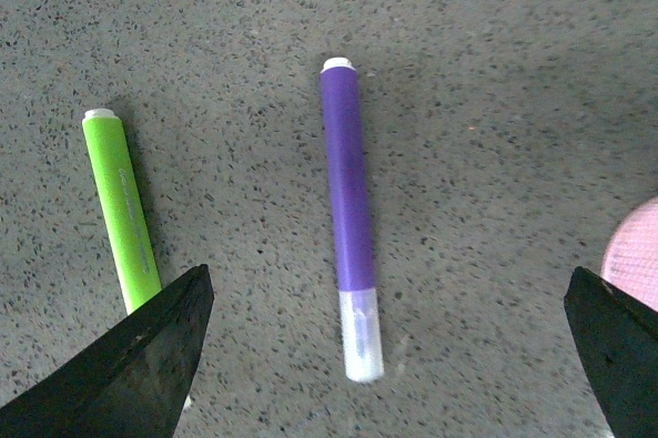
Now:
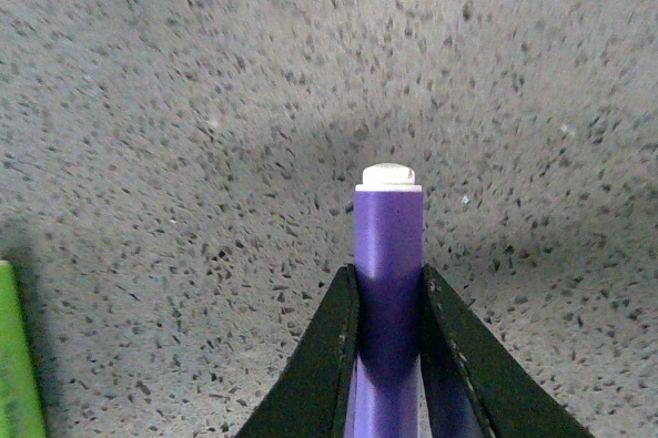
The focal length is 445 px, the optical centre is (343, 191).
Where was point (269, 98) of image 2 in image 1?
[289, 16]
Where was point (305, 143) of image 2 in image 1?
[313, 43]
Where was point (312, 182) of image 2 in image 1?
[317, 67]
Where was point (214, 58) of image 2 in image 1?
out of view
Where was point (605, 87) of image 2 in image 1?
[491, 8]
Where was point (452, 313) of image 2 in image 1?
on the gripper
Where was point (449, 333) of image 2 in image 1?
on the gripper
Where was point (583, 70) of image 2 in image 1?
out of view
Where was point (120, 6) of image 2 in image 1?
out of view
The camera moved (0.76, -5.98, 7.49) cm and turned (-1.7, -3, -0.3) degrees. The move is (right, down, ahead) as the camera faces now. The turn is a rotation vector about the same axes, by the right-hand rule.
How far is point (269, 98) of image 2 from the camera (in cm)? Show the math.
Same point in image 1: (289, 16)
Lens distortion: small
With the camera's turn undone = (289, 16) rotated by (1.7, 3, 0.3) degrees = (313, 1)
Disparity in y = 1 − 98 = -97 px
Pixels from centre = 1 − 191 = -190 px
Depth = (focal length × move down − pixels from centre × move ahead) / disparity = (445 × (-5.98) − (-190) × 7.49) / (-97) = (-2661.1 − (-1423.1)) / (-97) = -1238 / (-97) = 12.8 cm
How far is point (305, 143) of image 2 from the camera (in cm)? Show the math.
Same point in image 1: (313, 43)
Lens distortion: small
With the camera's turn undone = (313, 43) rotated by (1.7, 3, 0.3) degrees = (337, 28)
Disparity in y = 28 − 143 = -115 px
Pixels from centre = 28 − 191 = -163 px
Depth = (focal length × move down − pixels from centre × move ahead) / disparity = (445 × (-5.98) − (-163) × 7.49) / (-115) = (-2661.1 − (-1220.87)) / (-115) = -1440.23 / (-115) = 12.5 cm
